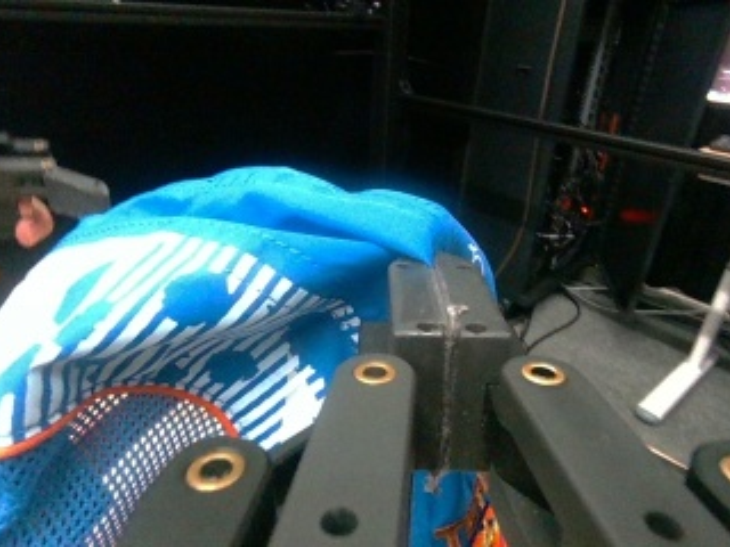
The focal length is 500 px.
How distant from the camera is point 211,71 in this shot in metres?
1.181

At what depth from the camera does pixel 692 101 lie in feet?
4.462

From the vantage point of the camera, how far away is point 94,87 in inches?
40.39

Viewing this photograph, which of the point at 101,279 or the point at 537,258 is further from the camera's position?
the point at 537,258

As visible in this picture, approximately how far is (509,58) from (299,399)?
1473 mm

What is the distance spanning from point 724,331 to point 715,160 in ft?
3.724

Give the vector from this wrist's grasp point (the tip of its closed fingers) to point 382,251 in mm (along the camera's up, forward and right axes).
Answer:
(12, 12, -8)

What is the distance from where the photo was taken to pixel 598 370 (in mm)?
1602

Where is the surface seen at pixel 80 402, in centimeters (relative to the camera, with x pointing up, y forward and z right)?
(-2.4, 9.5, -5.3)

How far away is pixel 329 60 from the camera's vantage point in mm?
1397

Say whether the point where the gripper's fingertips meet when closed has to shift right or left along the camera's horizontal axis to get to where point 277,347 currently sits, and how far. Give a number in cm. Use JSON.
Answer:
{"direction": "left", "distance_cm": 3.2}

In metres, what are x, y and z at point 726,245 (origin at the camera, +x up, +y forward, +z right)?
(0.091, 1.540, 1.157)

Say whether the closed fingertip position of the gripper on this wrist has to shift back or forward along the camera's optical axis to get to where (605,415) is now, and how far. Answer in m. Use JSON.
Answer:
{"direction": "back", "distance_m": 0.049}

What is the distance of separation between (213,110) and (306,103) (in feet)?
0.941

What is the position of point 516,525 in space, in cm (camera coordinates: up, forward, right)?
(-3.7, 7.2, 2.2)

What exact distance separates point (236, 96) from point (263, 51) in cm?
13.3

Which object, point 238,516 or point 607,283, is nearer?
point 238,516

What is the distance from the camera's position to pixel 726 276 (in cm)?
143.5

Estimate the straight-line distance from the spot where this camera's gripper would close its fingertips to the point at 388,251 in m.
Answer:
0.018

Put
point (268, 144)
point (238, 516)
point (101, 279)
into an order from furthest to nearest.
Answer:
point (268, 144)
point (101, 279)
point (238, 516)

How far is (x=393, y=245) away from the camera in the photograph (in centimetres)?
12.3

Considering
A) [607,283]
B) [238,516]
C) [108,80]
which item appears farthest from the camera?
[607,283]

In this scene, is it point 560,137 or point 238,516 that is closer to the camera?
point 238,516

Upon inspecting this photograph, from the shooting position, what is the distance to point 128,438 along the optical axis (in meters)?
0.099

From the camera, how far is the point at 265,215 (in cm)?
13.2

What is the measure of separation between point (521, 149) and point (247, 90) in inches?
30.53

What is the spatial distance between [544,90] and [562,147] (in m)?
0.615
